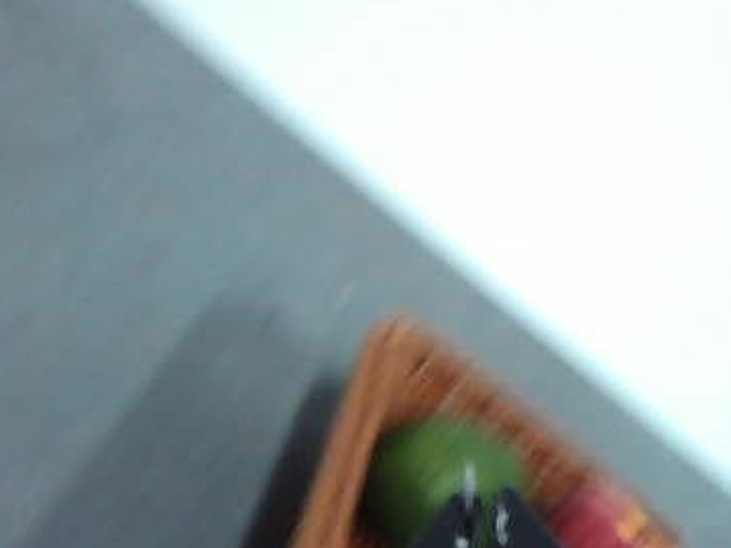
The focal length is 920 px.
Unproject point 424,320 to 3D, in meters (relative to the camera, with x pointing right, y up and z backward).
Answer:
(0.038, -0.030, -0.595)

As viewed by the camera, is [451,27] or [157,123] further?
[451,27]

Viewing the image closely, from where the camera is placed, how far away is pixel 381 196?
0.721 meters

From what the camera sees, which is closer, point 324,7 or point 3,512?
point 3,512

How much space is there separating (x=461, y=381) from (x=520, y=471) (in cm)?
6.2

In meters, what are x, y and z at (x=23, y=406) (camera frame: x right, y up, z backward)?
(-0.112, -0.044, -0.325)

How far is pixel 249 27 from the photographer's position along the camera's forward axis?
72.3cm

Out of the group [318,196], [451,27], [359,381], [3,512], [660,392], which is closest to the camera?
[3,512]

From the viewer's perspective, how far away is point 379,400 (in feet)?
1.119

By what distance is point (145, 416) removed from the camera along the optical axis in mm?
358

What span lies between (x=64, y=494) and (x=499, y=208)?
49.3cm

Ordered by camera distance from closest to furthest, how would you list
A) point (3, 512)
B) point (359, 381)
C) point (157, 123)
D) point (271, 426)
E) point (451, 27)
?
point (3, 512)
point (359, 381)
point (271, 426)
point (157, 123)
point (451, 27)

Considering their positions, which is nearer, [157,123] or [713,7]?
[157,123]

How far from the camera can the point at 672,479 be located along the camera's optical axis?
67.9cm

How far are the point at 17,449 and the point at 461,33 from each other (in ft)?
1.598

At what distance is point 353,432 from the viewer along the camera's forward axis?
316mm

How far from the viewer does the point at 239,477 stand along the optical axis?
0.364 meters

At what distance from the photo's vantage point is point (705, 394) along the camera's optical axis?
0.769 meters

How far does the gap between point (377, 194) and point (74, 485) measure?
0.442 meters

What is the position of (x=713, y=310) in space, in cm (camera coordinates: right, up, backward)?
(28.9, -3.0, -74.0)

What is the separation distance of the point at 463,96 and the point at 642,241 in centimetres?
18.5

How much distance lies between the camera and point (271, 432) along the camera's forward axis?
1.306 feet

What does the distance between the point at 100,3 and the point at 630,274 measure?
0.436 meters
